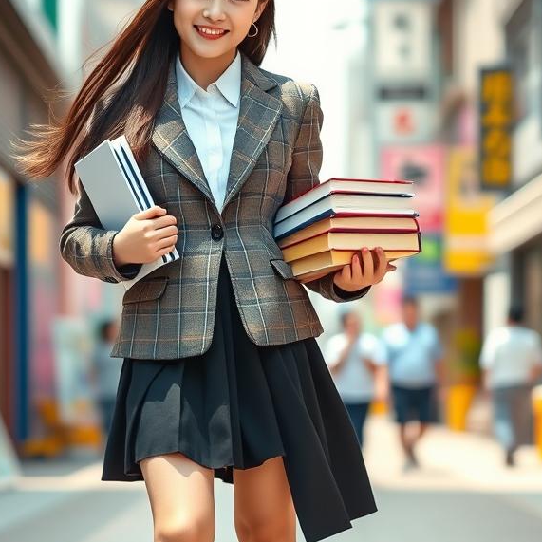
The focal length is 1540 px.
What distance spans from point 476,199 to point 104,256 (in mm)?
25596

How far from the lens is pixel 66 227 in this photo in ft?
11.8

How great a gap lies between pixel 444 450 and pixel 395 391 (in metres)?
6.78

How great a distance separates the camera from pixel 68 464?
18.3m

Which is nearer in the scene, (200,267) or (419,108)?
(200,267)

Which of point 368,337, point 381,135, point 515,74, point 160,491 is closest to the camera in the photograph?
point 160,491

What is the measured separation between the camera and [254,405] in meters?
3.40

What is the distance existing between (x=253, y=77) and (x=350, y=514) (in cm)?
105

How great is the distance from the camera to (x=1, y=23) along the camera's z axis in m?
16.9

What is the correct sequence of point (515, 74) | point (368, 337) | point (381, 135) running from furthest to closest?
point (381, 135) > point (515, 74) > point (368, 337)

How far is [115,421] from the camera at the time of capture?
3494 millimetres

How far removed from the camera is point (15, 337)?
19.6 metres

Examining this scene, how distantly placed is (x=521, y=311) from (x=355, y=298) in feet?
43.2

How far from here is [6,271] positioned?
19113 mm

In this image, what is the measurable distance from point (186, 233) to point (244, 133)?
27cm

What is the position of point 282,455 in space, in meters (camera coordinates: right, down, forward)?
(0.03, 0.40, 3.36)

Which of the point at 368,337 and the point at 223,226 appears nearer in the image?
the point at 223,226

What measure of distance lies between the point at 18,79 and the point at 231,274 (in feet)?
53.2

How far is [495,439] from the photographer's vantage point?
25136mm

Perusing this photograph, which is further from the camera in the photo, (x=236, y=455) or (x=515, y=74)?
(x=515, y=74)

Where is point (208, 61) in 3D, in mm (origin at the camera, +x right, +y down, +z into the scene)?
(-145, -485, 3590)

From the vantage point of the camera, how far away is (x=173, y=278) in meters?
3.41

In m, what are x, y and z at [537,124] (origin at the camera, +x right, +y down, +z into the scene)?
(3.71, -2.03, 21.69)
